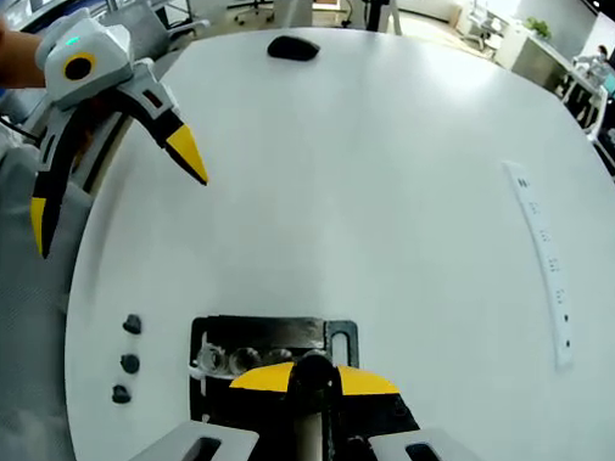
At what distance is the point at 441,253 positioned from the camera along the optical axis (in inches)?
9.08

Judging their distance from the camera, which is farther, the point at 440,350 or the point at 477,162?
the point at 477,162

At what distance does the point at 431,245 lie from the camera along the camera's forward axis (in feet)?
0.770

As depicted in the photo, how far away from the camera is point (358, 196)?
25.8 centimetres

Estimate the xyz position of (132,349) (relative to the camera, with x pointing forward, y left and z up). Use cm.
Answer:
(18.3, 16.5, -10.9)

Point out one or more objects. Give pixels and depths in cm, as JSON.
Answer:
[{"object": "small dark stopper", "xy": [312, 371], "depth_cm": 11.2}]

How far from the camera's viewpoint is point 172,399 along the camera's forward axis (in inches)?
6.52

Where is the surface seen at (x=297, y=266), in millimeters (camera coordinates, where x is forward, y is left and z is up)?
(224, 8, -32)

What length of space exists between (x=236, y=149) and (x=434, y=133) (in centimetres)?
26.1

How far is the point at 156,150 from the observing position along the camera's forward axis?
29.3cm

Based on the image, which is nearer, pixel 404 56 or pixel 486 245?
pixel 486 245

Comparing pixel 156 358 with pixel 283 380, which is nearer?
pixel 283 380

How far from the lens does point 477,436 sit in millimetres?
145

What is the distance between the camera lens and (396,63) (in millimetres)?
406

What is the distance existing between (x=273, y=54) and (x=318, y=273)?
0.411m

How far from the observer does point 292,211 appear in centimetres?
24.9

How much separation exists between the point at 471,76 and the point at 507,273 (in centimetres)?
47.5

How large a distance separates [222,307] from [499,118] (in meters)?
0.534
